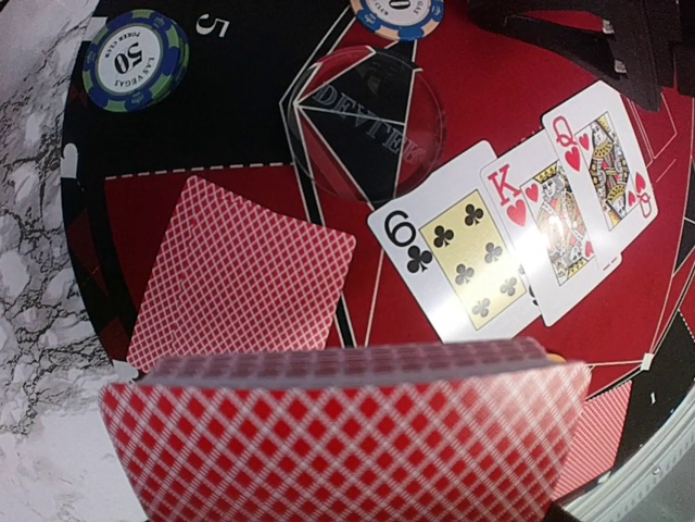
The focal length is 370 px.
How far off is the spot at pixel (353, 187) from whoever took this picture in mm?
135 mm
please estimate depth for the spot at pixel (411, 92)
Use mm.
130 mm
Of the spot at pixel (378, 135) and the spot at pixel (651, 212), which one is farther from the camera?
The spot at pixel (651, 212)
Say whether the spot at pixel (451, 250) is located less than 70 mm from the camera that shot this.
Nope
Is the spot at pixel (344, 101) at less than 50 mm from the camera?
Nope
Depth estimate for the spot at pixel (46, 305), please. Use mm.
129 mm
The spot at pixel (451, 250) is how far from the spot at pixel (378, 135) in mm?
56 mm
